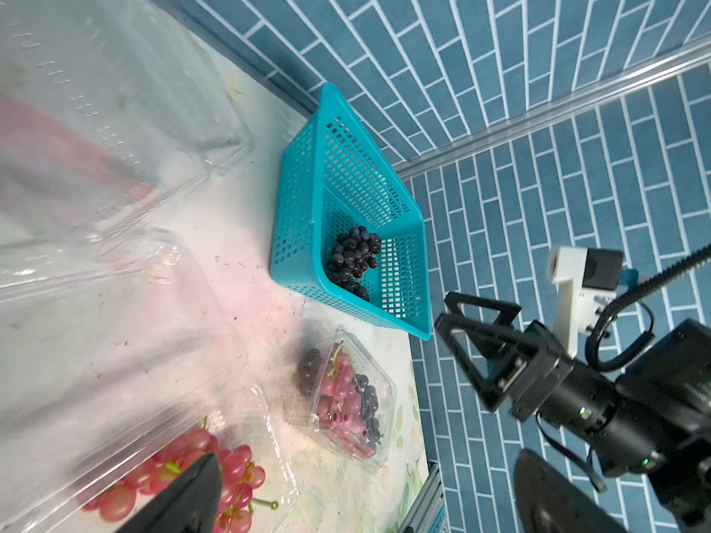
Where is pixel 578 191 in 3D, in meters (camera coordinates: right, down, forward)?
(0.475, -0.148, 0.620)

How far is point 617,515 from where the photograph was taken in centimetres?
54.5

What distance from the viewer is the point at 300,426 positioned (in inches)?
14.85

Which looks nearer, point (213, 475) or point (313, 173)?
point (213, 475)

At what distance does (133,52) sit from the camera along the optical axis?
0.296 m

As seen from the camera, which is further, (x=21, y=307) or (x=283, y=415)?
(x=283, y=415)

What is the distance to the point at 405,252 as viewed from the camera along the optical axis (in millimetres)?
620

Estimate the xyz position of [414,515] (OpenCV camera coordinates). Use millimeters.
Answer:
(123, 481, 584)

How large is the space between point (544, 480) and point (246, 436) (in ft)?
1.037

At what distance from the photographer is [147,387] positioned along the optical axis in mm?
248

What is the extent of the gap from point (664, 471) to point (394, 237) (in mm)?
507

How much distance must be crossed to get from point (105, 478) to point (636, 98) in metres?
0.934

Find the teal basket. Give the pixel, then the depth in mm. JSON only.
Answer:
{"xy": [301, 193], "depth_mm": 368}

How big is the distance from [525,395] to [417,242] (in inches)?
16.64

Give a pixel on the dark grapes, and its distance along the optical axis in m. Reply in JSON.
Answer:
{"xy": [355, 258], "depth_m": 0.484}

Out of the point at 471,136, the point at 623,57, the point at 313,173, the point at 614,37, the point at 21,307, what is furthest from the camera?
the point at 471,136

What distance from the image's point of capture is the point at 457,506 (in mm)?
716

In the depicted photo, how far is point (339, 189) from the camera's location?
538 millimetres

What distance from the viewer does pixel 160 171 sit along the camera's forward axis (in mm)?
294
